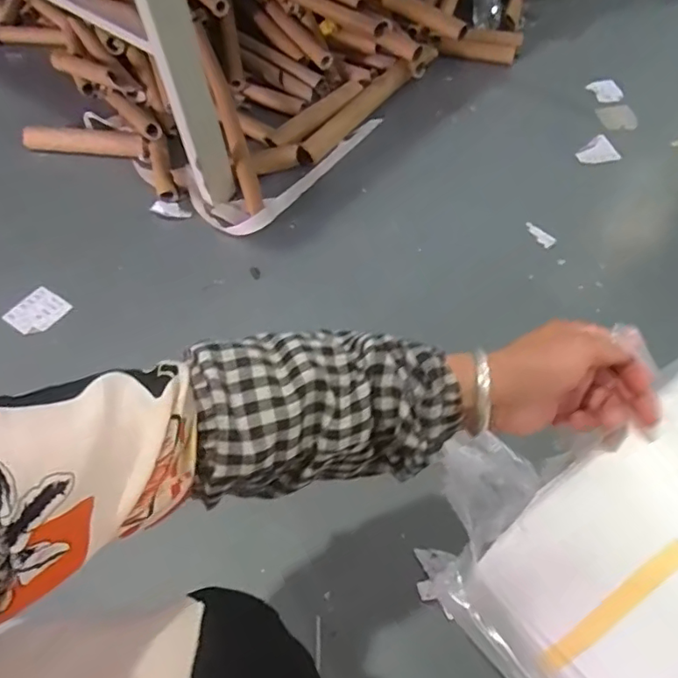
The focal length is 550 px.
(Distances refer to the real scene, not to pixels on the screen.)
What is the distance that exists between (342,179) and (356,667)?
2.581ft

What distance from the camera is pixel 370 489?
70.1 centimetres

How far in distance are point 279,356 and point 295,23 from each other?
1144 millimetres

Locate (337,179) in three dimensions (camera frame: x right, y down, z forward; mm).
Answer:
(-2, -301, 1043)

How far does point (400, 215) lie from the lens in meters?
0.974

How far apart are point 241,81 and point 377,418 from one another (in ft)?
3.402

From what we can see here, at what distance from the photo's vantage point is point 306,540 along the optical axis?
67.1cm

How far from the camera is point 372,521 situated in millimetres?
679

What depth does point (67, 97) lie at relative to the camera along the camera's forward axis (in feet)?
3.724

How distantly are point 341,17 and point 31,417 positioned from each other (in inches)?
46.02

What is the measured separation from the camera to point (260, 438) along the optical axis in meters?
0.324

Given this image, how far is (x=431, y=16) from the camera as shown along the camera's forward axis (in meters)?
1.254

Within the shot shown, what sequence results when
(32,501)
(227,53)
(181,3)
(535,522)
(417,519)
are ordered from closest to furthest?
(32,501) < (535,522) < (417,519) < (181,3) < (227,53)

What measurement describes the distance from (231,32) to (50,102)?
41.0cm

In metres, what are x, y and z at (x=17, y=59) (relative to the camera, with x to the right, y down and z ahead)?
(-0.747, -0.651, 1.288)

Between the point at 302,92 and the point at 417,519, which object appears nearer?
the point at 417,519

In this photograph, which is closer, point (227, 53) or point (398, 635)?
point (398, 635)

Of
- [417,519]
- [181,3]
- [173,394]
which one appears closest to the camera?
[173,394]

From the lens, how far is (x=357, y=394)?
1.138ft

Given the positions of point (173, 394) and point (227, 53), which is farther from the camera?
point (227, 53)

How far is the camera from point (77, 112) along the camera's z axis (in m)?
1.089

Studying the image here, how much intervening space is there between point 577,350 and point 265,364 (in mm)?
211

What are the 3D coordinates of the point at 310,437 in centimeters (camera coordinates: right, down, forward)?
(-1.8, 6.3, 35.3)
